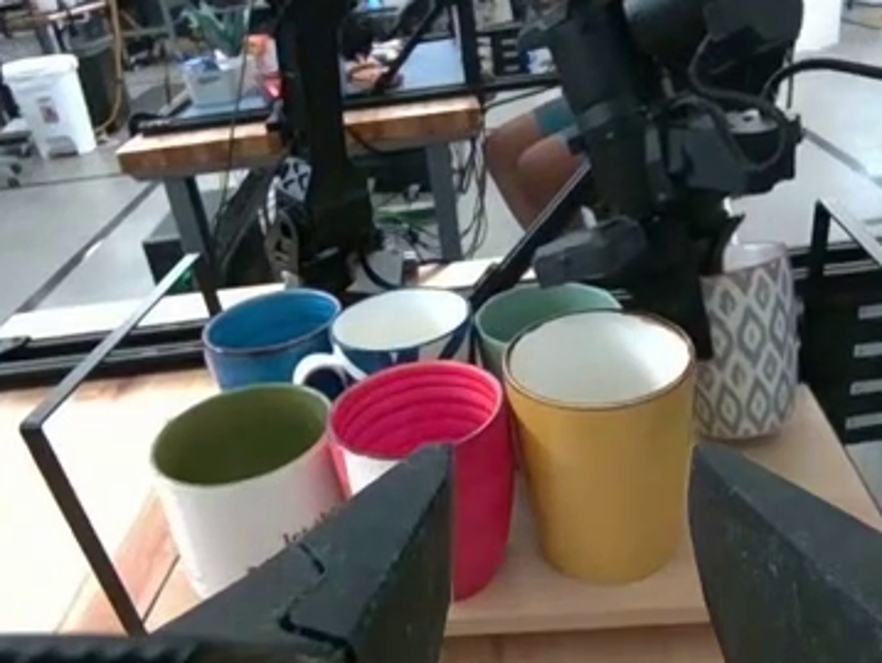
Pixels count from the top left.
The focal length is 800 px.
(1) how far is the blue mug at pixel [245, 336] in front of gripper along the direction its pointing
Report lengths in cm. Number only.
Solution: 38.4
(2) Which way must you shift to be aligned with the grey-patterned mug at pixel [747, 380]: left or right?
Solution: right
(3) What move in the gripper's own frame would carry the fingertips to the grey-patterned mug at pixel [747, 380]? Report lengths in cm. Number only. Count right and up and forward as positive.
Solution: (13.0, -12.9, 34.4)
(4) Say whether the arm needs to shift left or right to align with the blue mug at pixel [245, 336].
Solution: left
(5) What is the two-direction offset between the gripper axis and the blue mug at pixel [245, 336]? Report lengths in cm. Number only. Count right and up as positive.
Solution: (-18.1, -11.5)
